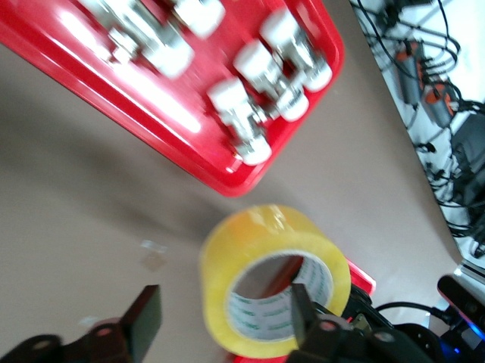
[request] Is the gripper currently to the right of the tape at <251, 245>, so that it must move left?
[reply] no
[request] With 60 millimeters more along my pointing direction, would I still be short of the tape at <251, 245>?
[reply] yes
